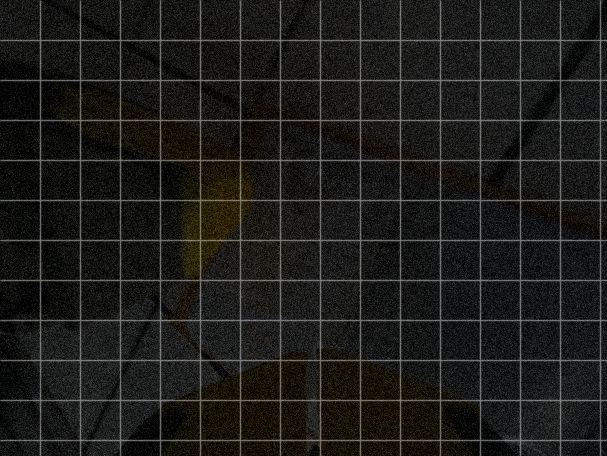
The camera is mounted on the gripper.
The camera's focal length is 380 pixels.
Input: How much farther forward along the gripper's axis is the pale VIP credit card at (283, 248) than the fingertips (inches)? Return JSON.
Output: {"result_in": 2.4}
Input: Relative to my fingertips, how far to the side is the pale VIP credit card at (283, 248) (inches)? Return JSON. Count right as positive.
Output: {"right_in": -0.4}
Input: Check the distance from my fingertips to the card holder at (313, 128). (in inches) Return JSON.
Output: {"result_in": 3.6}
